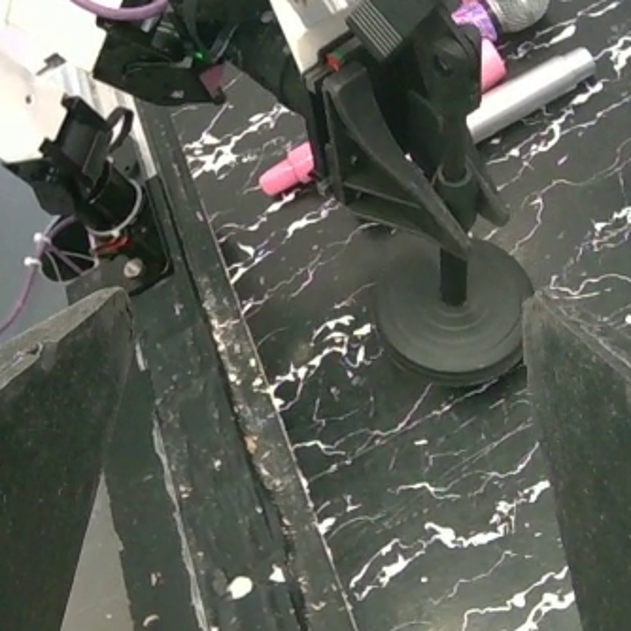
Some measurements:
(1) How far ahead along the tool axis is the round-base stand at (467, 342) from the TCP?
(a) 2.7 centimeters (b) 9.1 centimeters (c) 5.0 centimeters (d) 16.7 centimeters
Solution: d
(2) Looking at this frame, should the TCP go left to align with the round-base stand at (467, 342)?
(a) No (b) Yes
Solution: a
